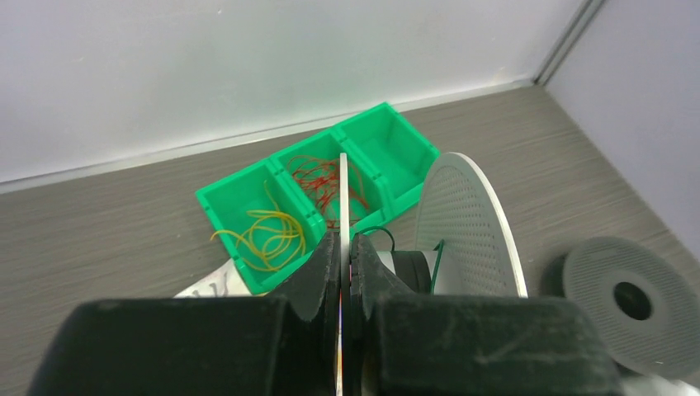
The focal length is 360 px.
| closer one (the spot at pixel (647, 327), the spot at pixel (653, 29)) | The spot at pixel (647, 327) |
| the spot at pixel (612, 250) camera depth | 21.2 inches |
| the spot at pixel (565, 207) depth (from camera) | 26.0 inches |
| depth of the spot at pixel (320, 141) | 23.3 inches |
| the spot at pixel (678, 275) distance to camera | 20.8 inches |
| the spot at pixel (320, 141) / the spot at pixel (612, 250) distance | 19.1 inches |
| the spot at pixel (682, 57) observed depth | 23.6 inches |
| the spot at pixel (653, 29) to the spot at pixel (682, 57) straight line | 2.9 inches |
